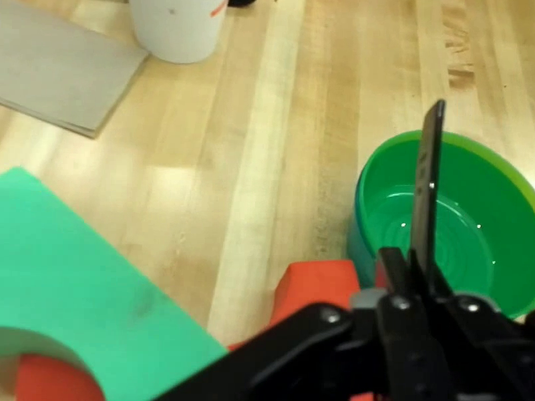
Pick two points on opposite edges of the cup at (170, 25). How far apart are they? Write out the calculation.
Physical size ~ 5.8 cm
Opposite edges: (134, 25), (220, 25)
Size in pixels = 220 - 134 = 86 px
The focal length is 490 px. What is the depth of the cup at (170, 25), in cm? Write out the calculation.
Depth = focal length * physical size / size in pixels = 490 * 5.8 / 86 = 33.0 cm
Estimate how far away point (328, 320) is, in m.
0.115
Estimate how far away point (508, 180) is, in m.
0.304
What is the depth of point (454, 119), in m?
0.405
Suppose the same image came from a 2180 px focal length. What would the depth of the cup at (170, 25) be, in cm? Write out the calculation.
Depth = focal length * physical size / size in pixels = 2180 * 5.8 / 86 = 147.0 cm
